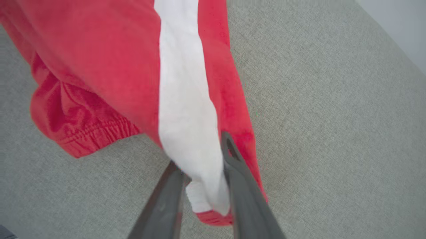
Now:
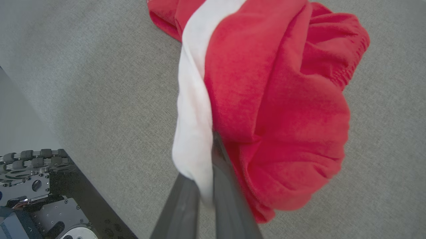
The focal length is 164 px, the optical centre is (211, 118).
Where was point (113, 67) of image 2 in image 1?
out of view
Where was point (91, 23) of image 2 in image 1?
out of view
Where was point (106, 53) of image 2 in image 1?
out of view
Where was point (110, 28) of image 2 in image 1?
out of view
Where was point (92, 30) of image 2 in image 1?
out of view
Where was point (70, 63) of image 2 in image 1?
out of view
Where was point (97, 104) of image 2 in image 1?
out of view
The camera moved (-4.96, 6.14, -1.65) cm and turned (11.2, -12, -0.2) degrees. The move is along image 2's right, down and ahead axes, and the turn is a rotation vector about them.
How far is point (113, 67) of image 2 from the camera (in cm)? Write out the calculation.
Same point in image 1: out of view, so can't triangulate
Depth ≈ 17.2 cm
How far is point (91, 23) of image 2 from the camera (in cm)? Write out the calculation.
Same point in image 1: out of view, so can't triangulate
Depth ≈ 19.0 cm
